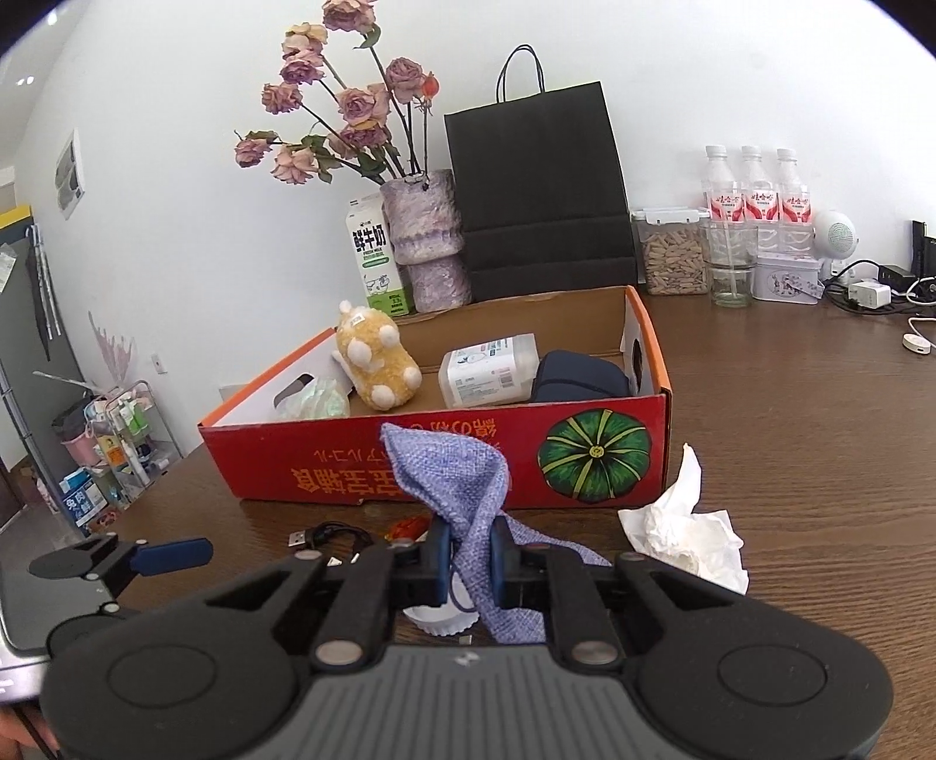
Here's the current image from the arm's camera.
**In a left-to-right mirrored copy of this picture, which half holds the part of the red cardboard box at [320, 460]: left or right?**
right

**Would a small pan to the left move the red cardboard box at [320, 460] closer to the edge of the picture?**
no

